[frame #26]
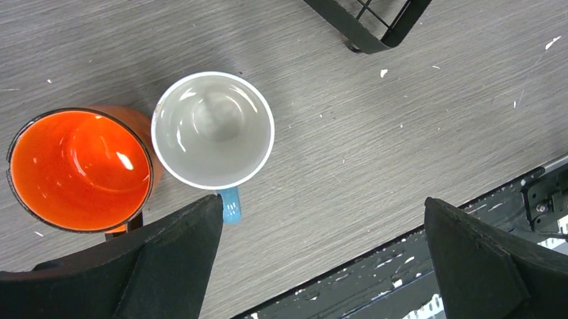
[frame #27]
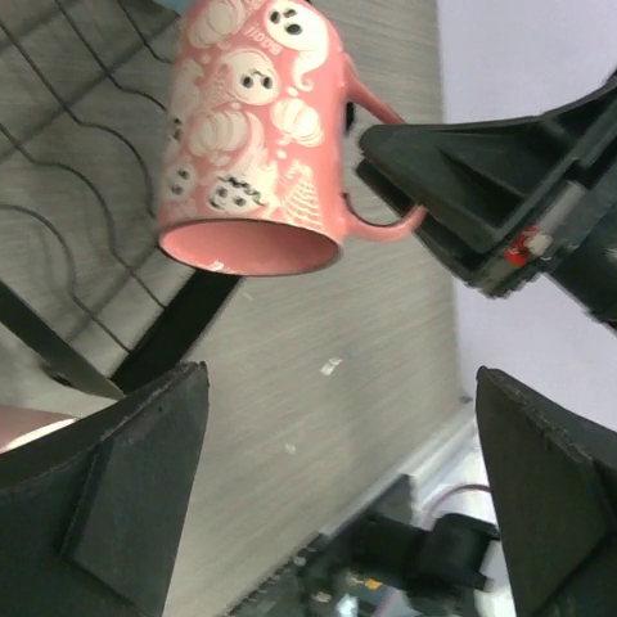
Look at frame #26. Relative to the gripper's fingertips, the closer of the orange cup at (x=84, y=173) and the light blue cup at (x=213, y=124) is the light blue cup.
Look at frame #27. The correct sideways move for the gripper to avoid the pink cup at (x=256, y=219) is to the right.
